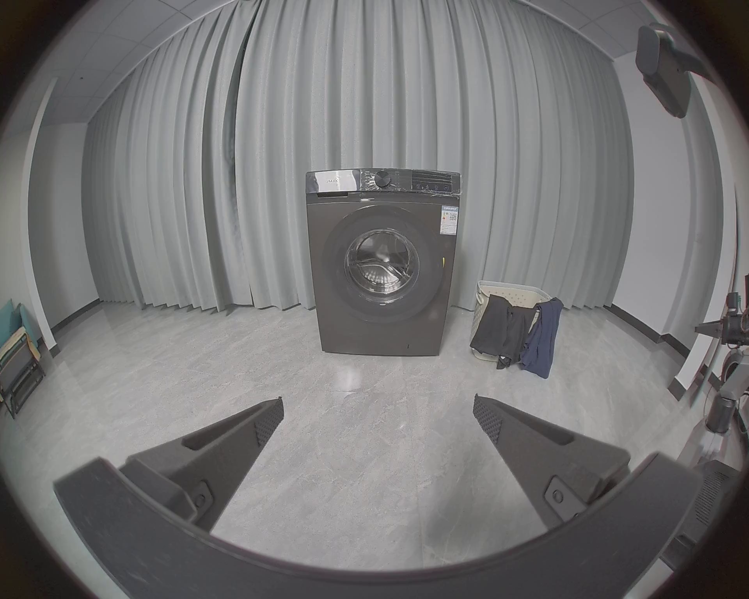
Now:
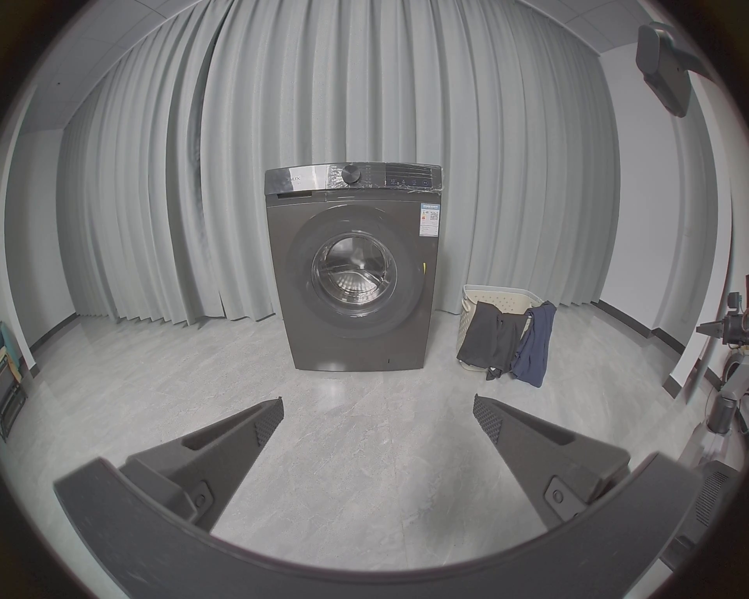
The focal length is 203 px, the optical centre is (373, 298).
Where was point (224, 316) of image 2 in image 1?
[252, 304]
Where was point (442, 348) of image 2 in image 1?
[457, 340]
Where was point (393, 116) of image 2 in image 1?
[416, 123]
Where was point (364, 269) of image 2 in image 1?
[388, 263]
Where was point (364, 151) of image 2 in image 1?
[389, 155]
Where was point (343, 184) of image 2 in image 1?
[375, 187]
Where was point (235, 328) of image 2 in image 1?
[263, 315]
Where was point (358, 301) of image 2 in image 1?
[384, 291]
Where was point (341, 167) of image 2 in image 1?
[374, 172]
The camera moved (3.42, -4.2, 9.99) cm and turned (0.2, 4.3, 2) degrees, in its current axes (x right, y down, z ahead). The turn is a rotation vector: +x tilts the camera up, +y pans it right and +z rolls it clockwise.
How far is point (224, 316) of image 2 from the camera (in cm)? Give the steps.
Match in image 1: (252, 304)
Lens distortion: too large to triangulate
Estimated depth ≈ 126.3 cm
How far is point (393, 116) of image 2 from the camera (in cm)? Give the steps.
Match in image 1: (416, 123)
Lens distortion: too large to triangulate
Estimated depth ≈ 88.2 cm
